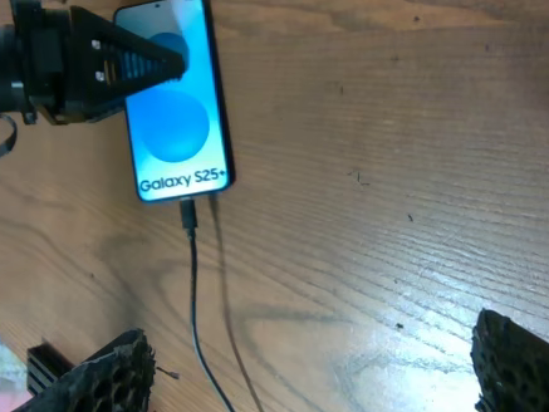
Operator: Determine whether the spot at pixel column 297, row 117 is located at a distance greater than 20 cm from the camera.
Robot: yes
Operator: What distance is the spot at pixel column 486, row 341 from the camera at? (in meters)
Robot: approx. 0.085 m
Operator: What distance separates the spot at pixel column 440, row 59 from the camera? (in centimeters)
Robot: approx. 21.4 cm
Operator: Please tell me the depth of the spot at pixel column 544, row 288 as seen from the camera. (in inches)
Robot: approx. 7.5 in
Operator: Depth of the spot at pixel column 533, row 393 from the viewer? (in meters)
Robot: approx. 0.068 m
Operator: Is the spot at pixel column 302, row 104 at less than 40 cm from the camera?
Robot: yes
